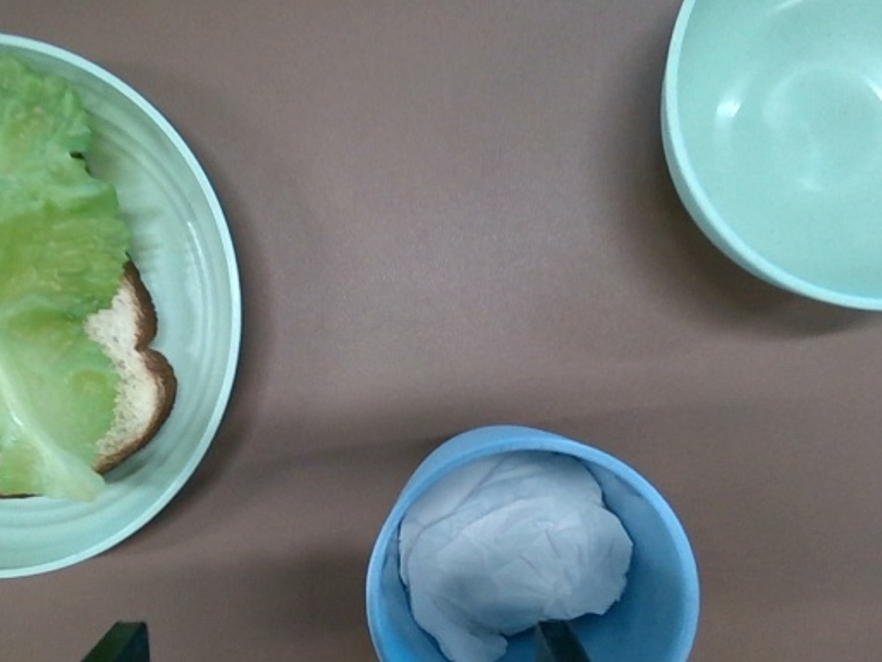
Assuming grippers parked at each side edge of the image and the closer one picks things up, will the right gripper pick up the green plate @ (202, 258)?
a: no
b: yes
Answer: a
Suppose a hand presses on the camera-view right side of the crumpled white wad and shoves it sideways; will the crumpled white wad go toward the gripper or away from the gripper?
a: toward the gripper
b: away from the gripper
Answer: a
